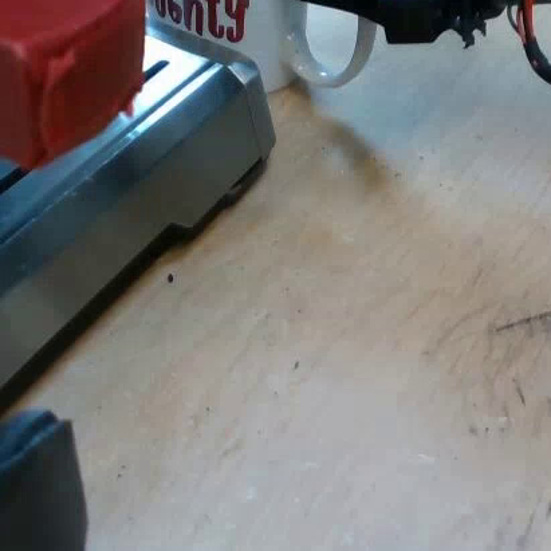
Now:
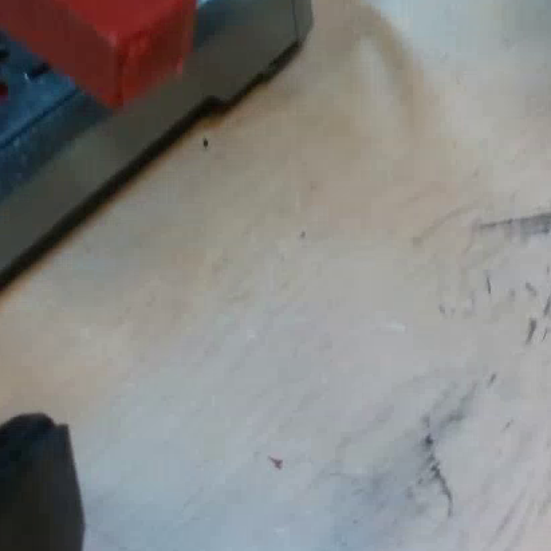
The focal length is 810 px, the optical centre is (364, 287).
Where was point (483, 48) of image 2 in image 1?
[459, 147]
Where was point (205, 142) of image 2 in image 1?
[170, 278]
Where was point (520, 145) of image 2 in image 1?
[520, 238]
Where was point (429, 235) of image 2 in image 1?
[441, 347]
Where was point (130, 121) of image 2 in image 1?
[79, 259]
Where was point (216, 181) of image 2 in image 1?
[187, 319]
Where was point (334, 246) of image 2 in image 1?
[334, 374]
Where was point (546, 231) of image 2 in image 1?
out of view
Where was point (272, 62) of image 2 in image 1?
[236, 184]
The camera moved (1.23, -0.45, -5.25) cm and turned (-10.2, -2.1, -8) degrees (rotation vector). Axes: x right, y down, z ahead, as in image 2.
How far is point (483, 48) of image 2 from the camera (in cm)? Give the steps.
Same point in image 1: (459, 147)
Lens distortion: small
Corrected for the turn = (459, 147) rotated by (10.2, 2.1, 8) degrees = (524, 9)
Disparity in x = 524 − 483 = 41 px
Pixels from centre = 524 − 364 = 160 px
Depth = (focal length × move right − pixels from centre × move ahead) ÷ disparity = (810 × 1.23 − 160 × (-5.25)) ÷ 41 = (996.3 − (-840)) ÷ 41 = 1836.3 ÷ 41 = 44.8 cm
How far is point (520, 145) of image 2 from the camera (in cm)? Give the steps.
Same point in image 1: (520, 238)
Lens distortion: small
Corrected for the turn = (520, 238) rotated by (10.2, 2.1, 8) degrees = (571, 115)
Disparity in x = 571 − 520 = 51 px
Pixels from centre = 571 − 364 = 207 px
Depth = (focal length × move right − pixels from centre × move ahead) ÷ disparity = (810 × 1.23 − 207 × (-5.25)) ÷ 51 = (996.3 − (-1086.75)) ÷ 51 = 2083.05 ÷ 51 = 40.8 cm
